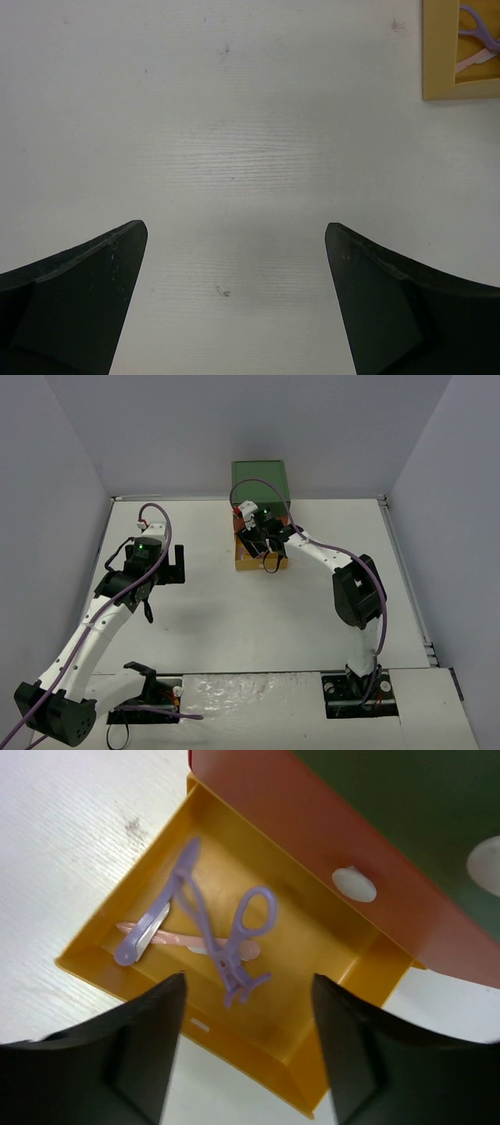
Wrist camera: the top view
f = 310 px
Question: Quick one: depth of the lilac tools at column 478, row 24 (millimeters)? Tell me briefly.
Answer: Its depth is about 332 millimeters.

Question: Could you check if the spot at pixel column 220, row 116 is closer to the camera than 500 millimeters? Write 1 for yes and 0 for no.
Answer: 1

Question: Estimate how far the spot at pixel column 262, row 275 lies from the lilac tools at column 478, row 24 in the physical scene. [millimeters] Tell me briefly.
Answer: Close to 365 millimeters.

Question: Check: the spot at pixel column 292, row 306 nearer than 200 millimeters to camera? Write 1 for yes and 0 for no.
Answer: 0

